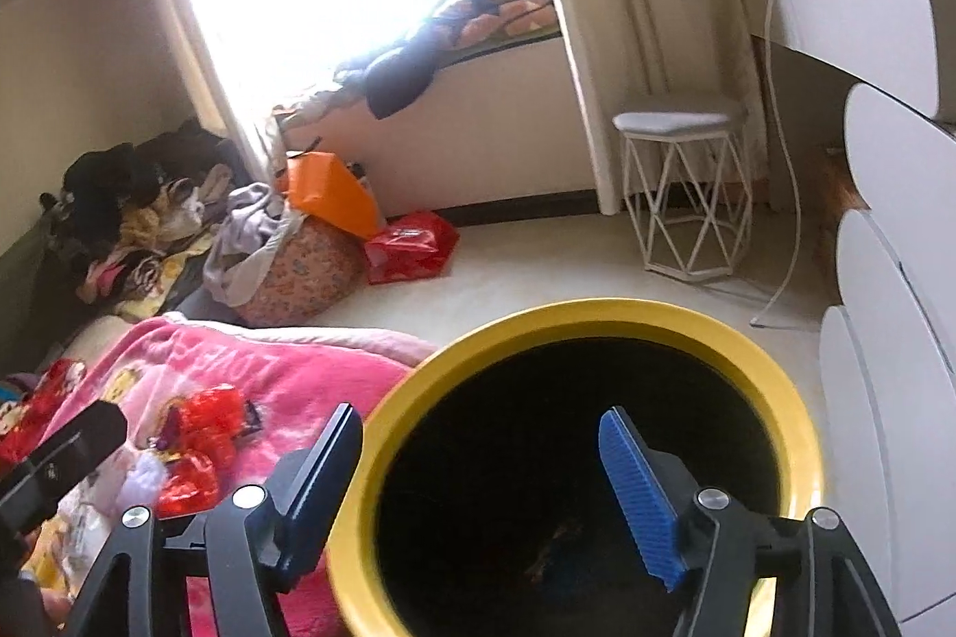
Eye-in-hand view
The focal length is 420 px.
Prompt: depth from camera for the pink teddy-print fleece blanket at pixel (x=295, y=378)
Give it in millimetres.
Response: 374 mm

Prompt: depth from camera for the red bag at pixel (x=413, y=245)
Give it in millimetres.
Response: 1493 mm

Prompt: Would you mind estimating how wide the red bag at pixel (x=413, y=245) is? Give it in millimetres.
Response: 355 mm

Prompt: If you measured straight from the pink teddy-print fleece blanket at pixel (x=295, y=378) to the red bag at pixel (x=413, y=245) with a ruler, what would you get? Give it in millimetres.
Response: 1157 mm

